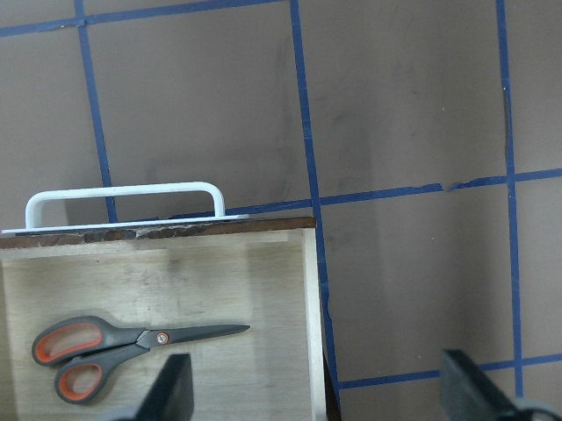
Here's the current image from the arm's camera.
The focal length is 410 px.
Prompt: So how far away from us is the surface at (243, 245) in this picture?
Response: 38.4 centimeters

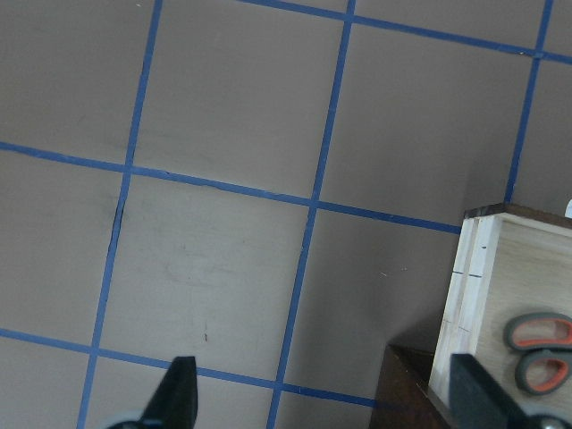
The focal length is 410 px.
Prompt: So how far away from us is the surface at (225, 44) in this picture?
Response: 52.8 centimeters

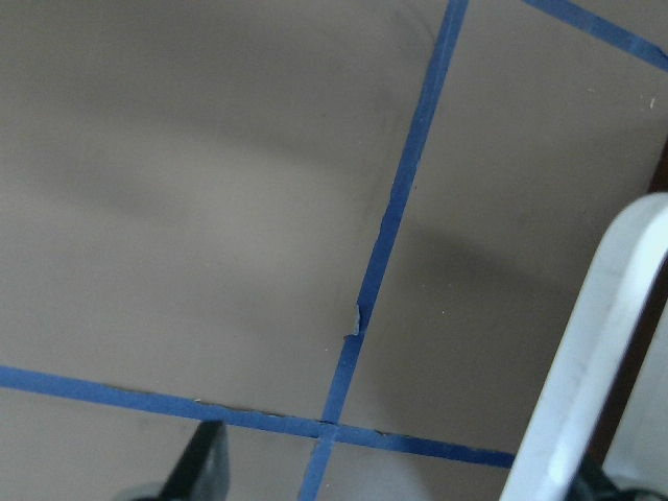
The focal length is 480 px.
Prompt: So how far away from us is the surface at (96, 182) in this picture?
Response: 21.3 centimeters

